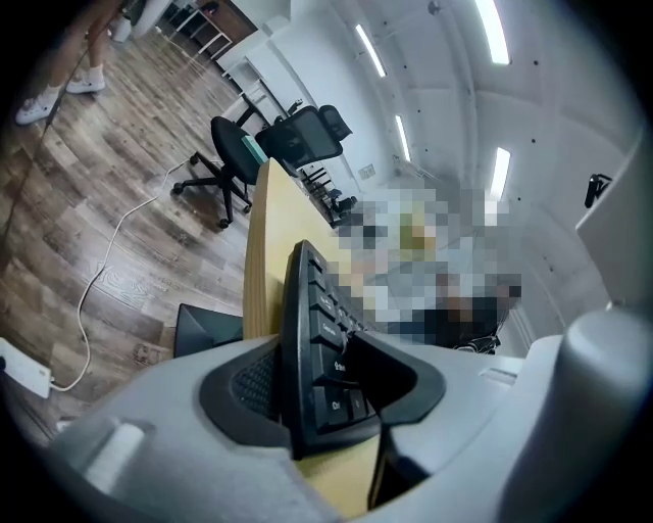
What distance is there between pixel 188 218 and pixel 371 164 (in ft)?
18.32

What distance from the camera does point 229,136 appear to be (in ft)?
2.29

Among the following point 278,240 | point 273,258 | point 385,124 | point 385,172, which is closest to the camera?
point 273,258

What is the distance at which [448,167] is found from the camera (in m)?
2.83

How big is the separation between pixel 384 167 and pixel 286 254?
19.929 feet

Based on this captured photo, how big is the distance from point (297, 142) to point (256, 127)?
121.45 inches

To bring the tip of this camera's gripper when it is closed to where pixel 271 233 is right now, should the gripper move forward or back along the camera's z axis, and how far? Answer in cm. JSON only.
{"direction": "forward", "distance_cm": 6.9}

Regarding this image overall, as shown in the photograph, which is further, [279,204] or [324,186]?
[324,186]

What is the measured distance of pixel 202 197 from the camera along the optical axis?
900 millimetres

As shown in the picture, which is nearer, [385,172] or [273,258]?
[273,258]

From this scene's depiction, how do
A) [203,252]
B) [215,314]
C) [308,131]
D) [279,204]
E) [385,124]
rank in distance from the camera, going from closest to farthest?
[279,204]
[215,314]
[203,252]
[308,131]
[385,124]

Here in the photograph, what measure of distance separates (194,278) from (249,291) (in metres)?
0.84

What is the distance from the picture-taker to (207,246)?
833 millimetres

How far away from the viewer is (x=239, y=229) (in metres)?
1.16

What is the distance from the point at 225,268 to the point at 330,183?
4.98 m

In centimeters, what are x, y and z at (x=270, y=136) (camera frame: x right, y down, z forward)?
(-44.5, -99.8, 101.0)

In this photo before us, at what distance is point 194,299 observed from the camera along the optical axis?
0.63 m

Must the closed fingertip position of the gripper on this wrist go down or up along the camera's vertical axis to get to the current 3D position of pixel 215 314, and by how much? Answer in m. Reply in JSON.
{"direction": "down", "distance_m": 0.234}

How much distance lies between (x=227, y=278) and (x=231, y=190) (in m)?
0.69

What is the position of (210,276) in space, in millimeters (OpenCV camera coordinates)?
(-677, 97, 780)

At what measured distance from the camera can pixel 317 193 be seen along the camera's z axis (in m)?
4.95

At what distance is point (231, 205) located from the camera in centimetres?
99.8

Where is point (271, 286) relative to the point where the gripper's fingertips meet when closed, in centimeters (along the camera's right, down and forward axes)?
(-5.9, -2.8, 2.9)

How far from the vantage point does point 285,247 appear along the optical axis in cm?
19.3

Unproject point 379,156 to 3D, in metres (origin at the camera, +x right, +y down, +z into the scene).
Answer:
(1.800, -3.505, 4.522)

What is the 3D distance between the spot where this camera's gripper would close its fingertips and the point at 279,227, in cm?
15.2

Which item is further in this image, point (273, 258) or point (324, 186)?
point (324, 186)
